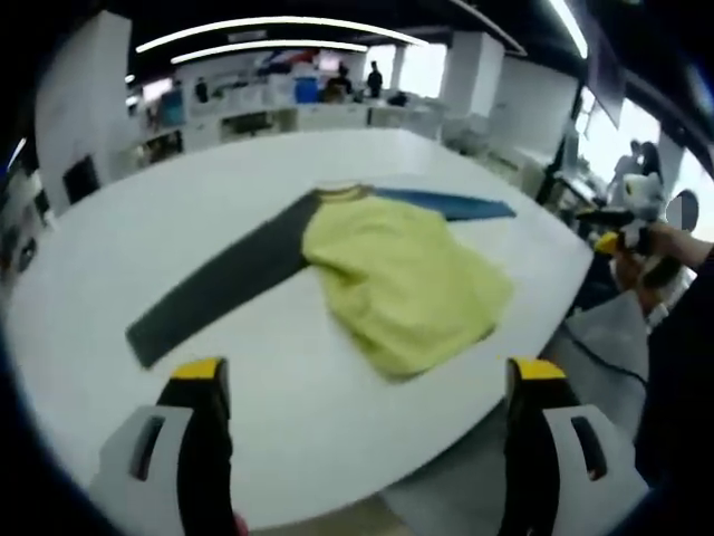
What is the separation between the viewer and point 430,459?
0.176 m

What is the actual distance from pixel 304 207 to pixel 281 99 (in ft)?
7.206

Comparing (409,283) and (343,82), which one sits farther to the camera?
(343,82)

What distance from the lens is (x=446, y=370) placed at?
26.0 cm

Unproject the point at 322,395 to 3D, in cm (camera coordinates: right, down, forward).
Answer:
(-4.6, 14.3, 22.2)

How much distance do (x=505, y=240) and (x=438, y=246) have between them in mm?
216

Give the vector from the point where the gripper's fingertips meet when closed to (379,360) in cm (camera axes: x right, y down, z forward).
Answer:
(1.9, 6.3, 13.3)

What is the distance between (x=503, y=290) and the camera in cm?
37.1

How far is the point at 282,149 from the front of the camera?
0.767m

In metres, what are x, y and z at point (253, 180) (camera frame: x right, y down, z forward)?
(-0.299, -0.217, 0.556)

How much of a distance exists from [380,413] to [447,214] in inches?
17.51

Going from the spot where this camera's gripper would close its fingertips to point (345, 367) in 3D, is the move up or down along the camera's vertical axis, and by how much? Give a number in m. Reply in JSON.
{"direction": "down", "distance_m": 0.070}

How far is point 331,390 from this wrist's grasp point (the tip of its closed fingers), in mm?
141

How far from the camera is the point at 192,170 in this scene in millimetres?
602

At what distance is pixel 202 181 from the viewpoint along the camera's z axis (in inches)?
21.30

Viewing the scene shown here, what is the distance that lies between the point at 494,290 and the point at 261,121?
3287 millimetres

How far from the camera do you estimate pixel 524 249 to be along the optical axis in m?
0.482

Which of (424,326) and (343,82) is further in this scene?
(343,82)

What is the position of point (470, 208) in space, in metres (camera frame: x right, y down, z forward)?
(0.274, -0.141, 0.572)

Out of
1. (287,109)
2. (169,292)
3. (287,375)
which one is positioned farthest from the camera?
(287,109)

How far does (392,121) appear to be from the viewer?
2.288 metres

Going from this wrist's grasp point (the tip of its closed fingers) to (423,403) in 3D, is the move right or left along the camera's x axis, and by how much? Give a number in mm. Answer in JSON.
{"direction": "right", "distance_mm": 67}

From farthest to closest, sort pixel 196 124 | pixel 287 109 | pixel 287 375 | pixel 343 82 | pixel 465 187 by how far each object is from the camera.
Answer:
1. pixel 343 82
2. pixel 287 109
3. pixel 196 124
4. pixel 465 187
5. pixel 287 375

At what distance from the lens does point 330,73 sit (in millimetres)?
3764

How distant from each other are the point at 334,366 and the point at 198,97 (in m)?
6.783

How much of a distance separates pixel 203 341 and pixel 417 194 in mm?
550

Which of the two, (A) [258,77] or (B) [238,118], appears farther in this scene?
(A) [258,77]
